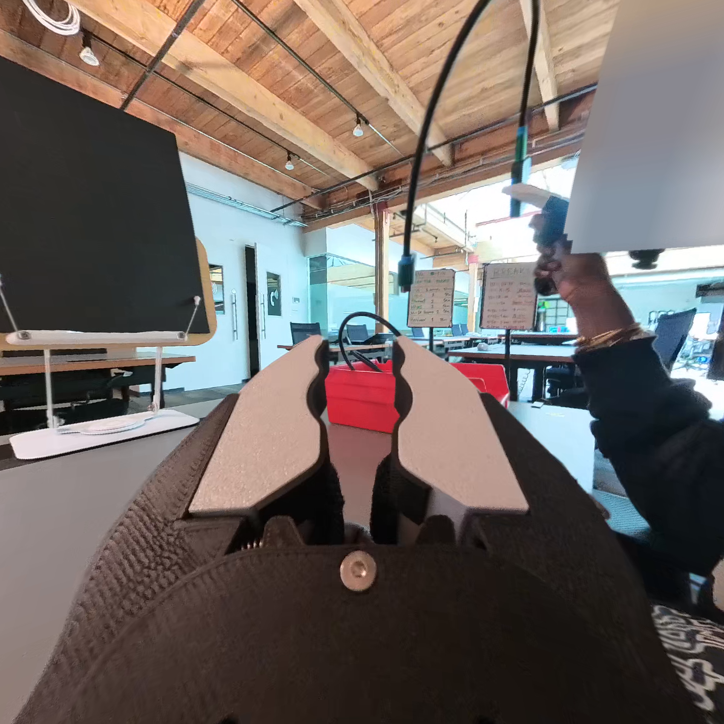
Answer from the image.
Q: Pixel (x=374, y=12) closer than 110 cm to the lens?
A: No
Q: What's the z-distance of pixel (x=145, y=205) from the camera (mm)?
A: 562 mm
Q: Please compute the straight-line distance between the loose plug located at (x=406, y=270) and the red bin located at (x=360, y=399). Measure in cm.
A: 28.3 cm
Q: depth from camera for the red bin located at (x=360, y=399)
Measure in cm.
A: 51.3 cm
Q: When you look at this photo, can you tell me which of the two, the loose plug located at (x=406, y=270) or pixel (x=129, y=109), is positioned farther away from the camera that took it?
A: Pixel (x=129, y=109)
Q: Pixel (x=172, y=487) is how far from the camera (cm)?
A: 6.6 cm
